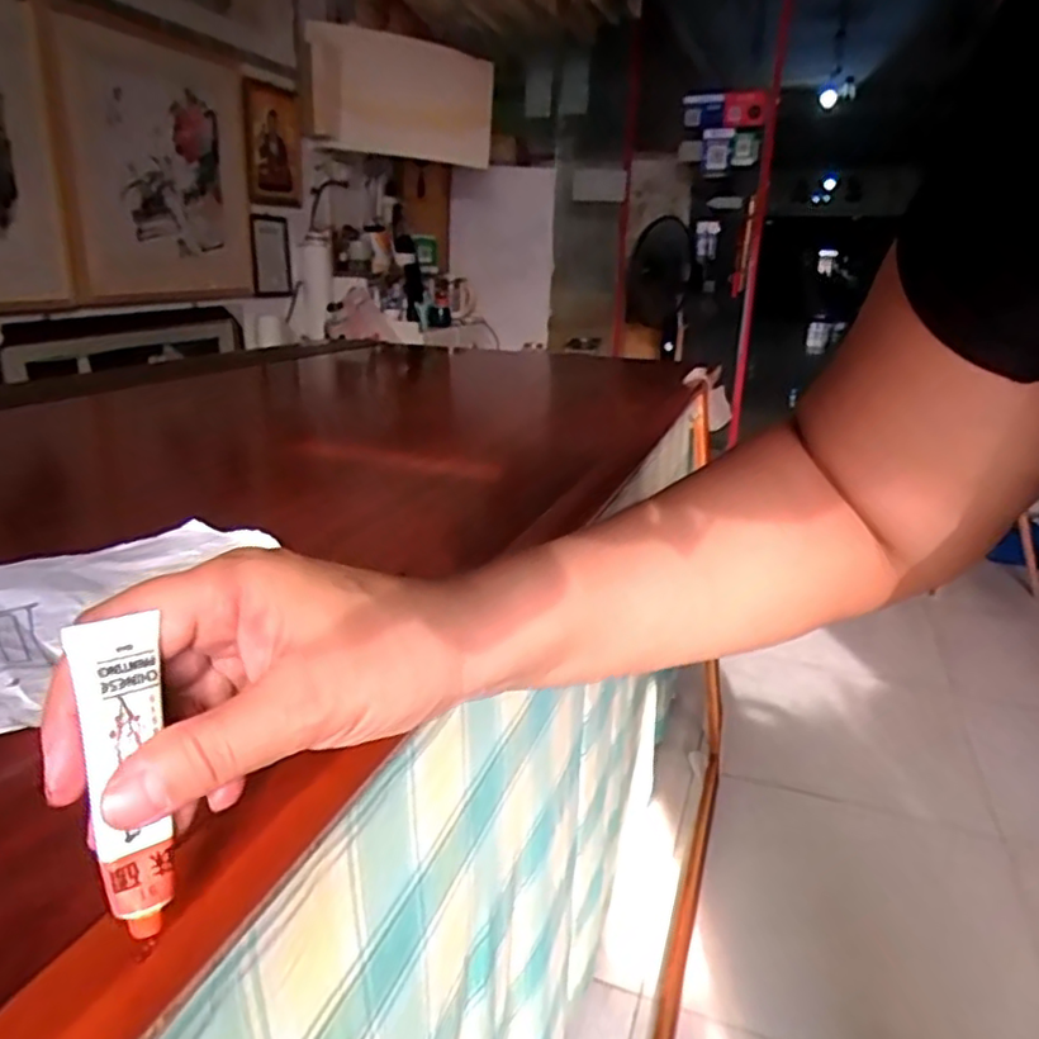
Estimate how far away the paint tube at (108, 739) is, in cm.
21.4
